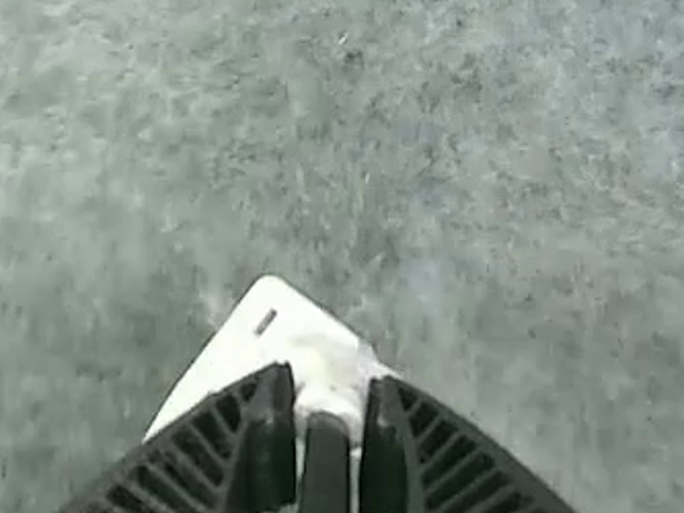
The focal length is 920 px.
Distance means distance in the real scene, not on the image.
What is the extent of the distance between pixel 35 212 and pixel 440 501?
16.3 centimetres

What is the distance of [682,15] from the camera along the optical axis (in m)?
0.227

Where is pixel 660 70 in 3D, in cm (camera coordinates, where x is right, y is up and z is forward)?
(7.9, 4.6, 22.5)

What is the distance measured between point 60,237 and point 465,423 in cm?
14.9

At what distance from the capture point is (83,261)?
23.2cm

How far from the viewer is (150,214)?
233mm

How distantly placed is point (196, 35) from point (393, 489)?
0.160m

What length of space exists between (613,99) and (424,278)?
6.5 cm

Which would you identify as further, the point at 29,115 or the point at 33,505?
the point at 29,115

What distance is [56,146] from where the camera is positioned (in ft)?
0.789

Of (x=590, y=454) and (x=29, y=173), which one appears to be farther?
(x=29, y=173)

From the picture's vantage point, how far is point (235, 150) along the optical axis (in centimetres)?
23.4

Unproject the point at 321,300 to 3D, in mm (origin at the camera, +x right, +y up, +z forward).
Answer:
(-5, -11, 222)

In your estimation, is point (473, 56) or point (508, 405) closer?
point (508, 405)

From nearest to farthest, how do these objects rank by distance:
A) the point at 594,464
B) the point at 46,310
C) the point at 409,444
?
the point at 409,444 → the point at 594,464 → the point at 46,310

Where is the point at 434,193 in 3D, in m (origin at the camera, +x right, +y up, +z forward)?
(0.023, 0.015, 0.225)

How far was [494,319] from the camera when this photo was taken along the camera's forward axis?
21.6 cm

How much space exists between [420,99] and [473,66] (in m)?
0.016

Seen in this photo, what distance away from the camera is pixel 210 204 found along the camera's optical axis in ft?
0.759

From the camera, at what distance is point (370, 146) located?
23.0 cm

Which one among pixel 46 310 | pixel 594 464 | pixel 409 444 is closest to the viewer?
pixel 409 444

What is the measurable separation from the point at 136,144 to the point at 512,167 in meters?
0.095

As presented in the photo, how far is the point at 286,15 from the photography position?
0.791 feet
